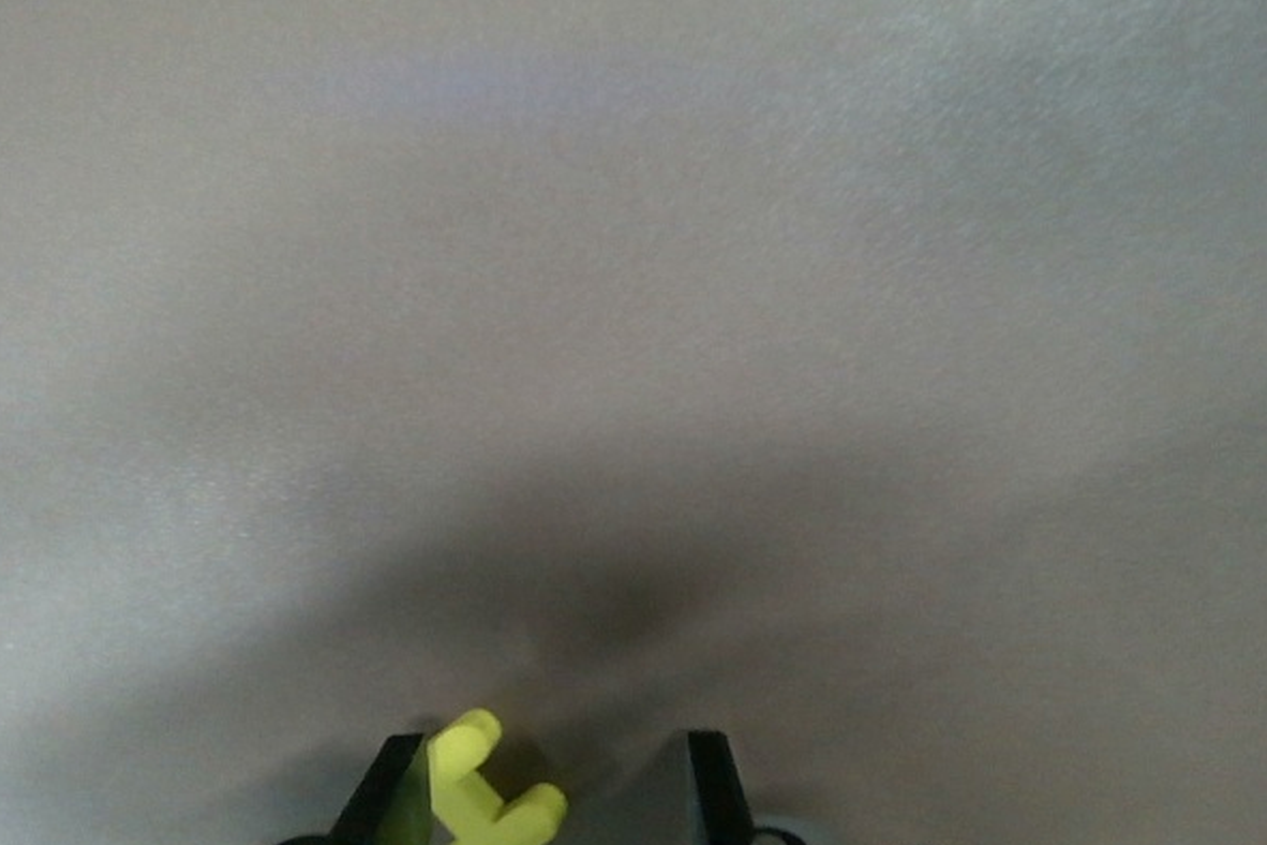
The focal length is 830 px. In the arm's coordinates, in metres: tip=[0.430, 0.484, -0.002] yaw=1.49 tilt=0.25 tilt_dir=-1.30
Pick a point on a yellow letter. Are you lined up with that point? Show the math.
Yellow letter: pixel (479, 803)
Spot straight below the gripper: (561, 759)
Gap right in the image ~ -0.014 m
Gap up in the image ~ -0.005 m
Image right, in the arm's axes = (cos(yaw), sin(yaw)) = (cos(1.49), sin(1.49)) = (0.081, 0.997)
Image up, in the arm's axes = (-sin(yaw), cos(yaw)) = (-0.997, 0.081)
Move = gap right * image right + gap up * image up = -0.014 * (0.081, 0.997) + (-0.005) * (-0.997, 0.081) = (0.004, -0.014) m
New position = tip + move = (0.430, 0.484) + (0.004, -0.014) = (0.434, 0.470) m
Distance to move = sqrt(0.004**2 + (-0.014)**2) = 0.015 m
Lined up (within 0.02 m)? 0.015 < 0.02, so yes
